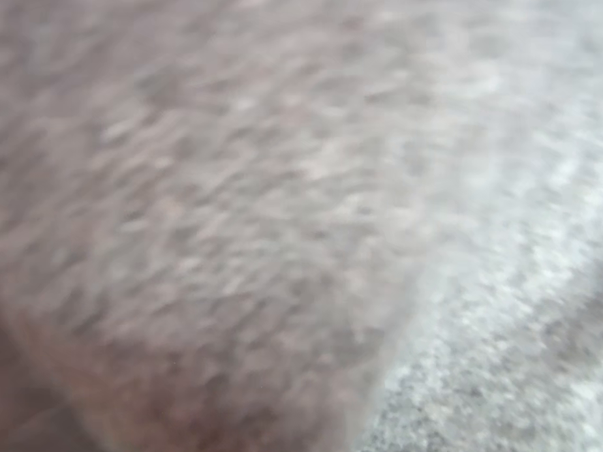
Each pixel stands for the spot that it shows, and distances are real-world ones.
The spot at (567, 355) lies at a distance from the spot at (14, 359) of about 10.3 centimetres.
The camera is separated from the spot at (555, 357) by 8.6 centimetres.
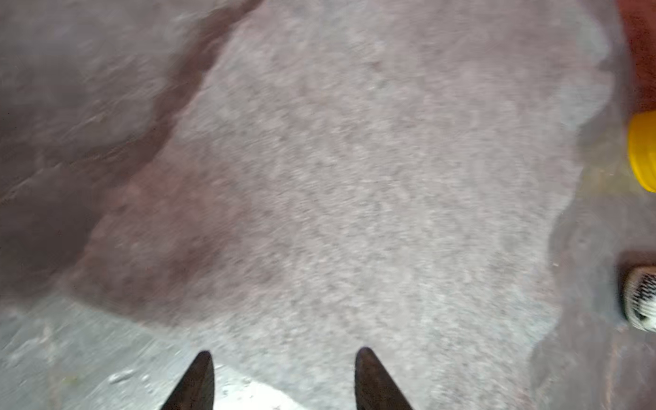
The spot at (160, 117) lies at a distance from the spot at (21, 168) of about 6.5 centimetres.
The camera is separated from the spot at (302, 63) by 18.3 centimetres.
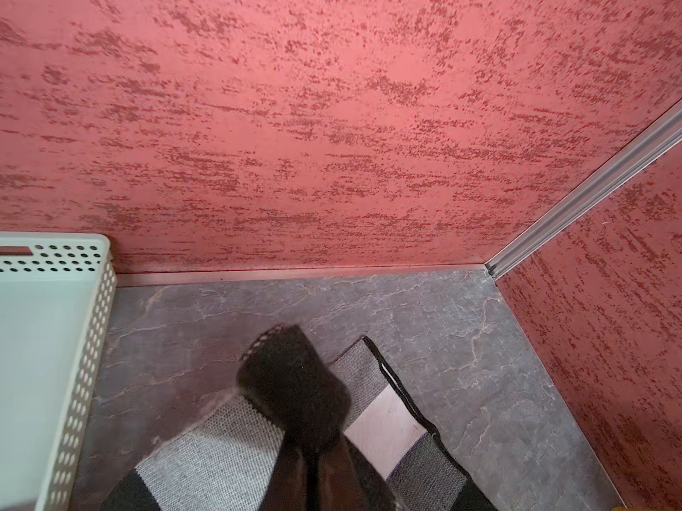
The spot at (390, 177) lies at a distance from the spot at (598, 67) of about 25.4 centimetres.
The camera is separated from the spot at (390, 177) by 40.8 centimetres.
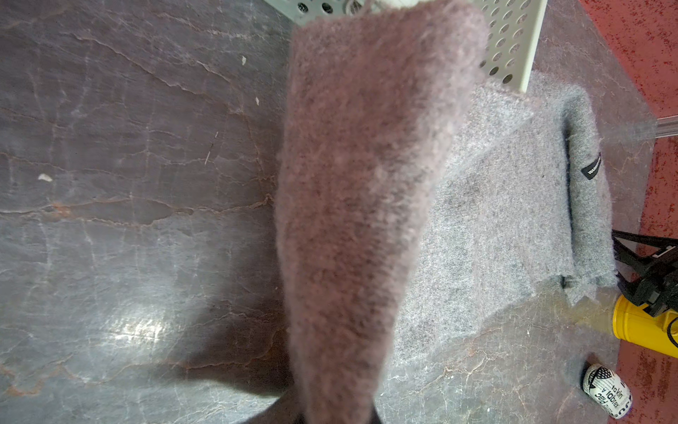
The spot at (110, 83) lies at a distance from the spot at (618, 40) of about 79.5 centimetres.
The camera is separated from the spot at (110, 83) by 15.3 centimetres.
